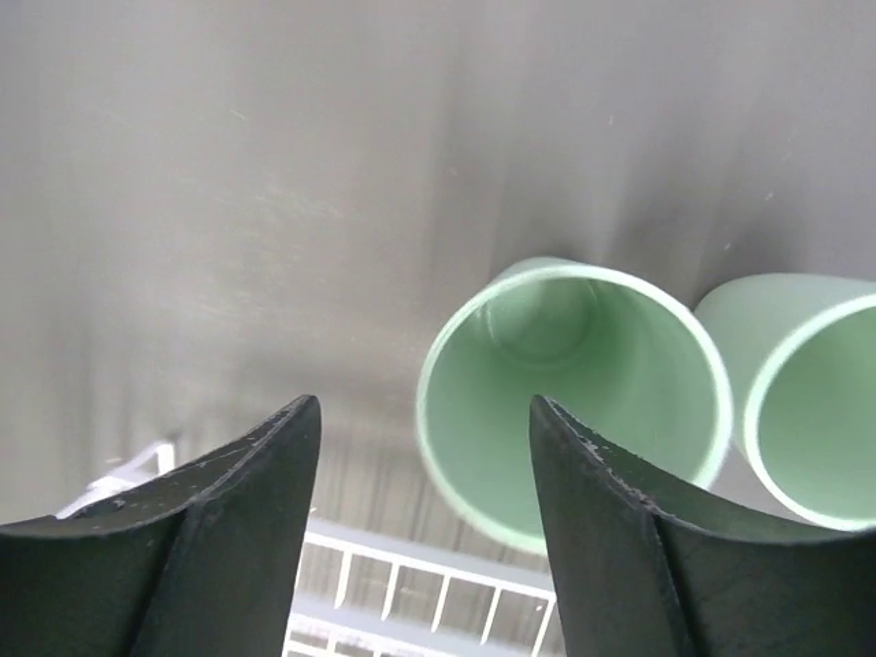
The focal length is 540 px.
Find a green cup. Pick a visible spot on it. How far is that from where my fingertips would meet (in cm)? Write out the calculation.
Where the fingertips would meet: at (424, 405), depth ~ 14.9 cm
Green cup: at (585, 336), depth ~ 27.1 cm
Forward = object depth - fingertip depth = 27.1 - 14.9 = 12.2 cm
Right of the fingertips ~ 7.8 cm
Down from the fingertips ~ -1.9 cm
Straight-line distance = sqrt(forward**2 + right**2 + down**2) = sqrt(12.2**2 + 7.8**2 + (-1.9)**2) = 14.6 cm
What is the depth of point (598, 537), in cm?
8.8
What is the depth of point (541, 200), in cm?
25.7
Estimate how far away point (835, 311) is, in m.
0.16
